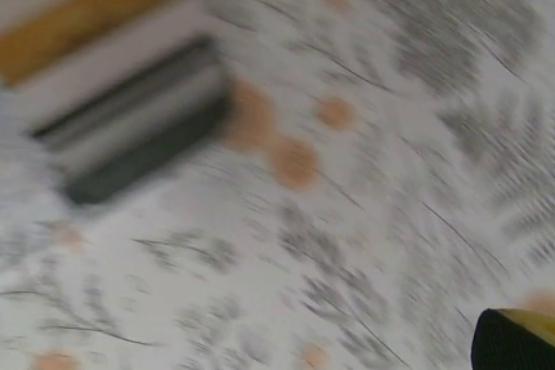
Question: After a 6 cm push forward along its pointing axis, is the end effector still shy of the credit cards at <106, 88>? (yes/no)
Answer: Yes

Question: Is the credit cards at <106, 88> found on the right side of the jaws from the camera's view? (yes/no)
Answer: No

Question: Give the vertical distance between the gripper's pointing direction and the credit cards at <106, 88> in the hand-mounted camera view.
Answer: Up by 0.6 cm

